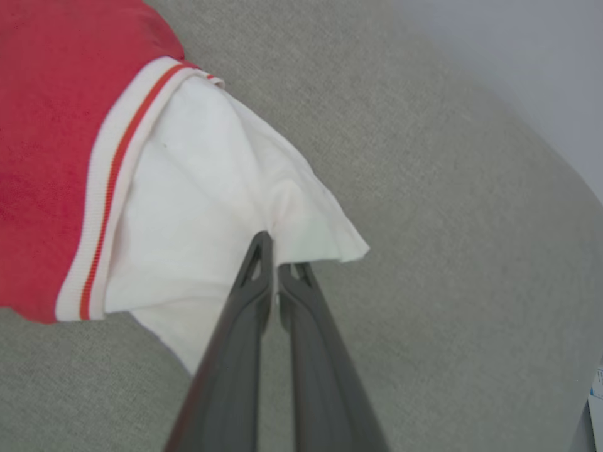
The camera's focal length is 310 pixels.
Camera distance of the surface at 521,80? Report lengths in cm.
Approx. 42.1 cm.
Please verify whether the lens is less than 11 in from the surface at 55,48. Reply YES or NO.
YES.
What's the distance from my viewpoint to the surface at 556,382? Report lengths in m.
Approx. 0.269 m.
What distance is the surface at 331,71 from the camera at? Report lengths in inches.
Approx. 8.9 in.
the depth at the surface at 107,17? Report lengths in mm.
Approx. 164 mm.
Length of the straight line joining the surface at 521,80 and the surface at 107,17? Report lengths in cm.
Approx. 48.4 cm.
